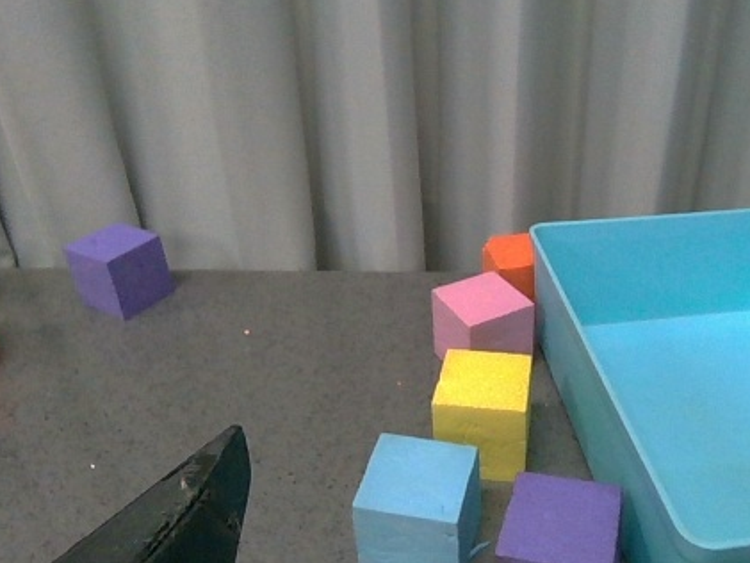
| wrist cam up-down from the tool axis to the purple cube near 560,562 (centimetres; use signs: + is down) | +22 |
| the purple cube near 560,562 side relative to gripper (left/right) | right |
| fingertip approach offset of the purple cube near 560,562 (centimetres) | 15 |
